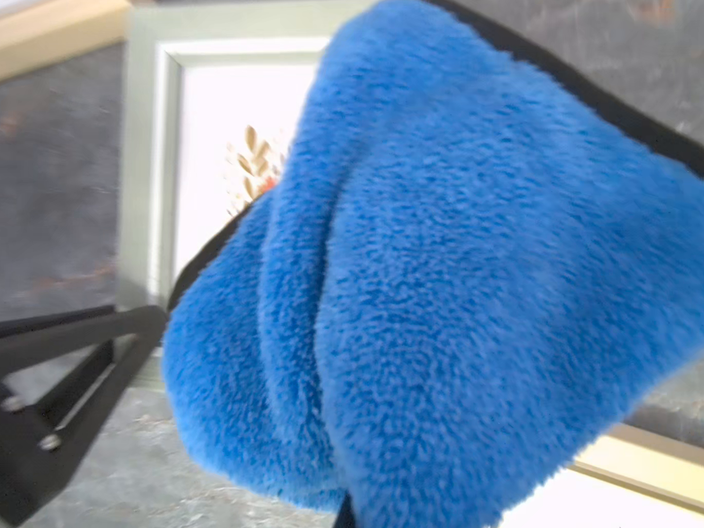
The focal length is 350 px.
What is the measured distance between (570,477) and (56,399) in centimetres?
24.8

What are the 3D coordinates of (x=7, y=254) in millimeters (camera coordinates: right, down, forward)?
(-226, -5, 261)

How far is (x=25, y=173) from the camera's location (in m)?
0.26

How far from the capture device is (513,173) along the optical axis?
0.07 meters

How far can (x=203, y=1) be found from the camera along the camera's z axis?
0.22 m

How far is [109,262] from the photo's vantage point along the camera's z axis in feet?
0.78

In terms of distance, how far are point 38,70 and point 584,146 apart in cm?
32.2

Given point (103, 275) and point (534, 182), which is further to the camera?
point (103, 275)

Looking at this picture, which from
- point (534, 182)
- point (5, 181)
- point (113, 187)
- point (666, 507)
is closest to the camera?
point (534, 182)

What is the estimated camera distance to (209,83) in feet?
0.68

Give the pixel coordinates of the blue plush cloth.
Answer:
[462,261]

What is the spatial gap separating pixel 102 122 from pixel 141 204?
61 mm

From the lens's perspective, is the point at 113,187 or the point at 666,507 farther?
the point at 113,187

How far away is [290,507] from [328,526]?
0.081 ft

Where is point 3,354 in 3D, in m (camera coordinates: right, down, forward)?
(-0.131, 0.033, 0.150)

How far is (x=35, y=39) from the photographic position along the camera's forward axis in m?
0.23

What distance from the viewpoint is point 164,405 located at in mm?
229

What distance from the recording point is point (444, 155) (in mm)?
75
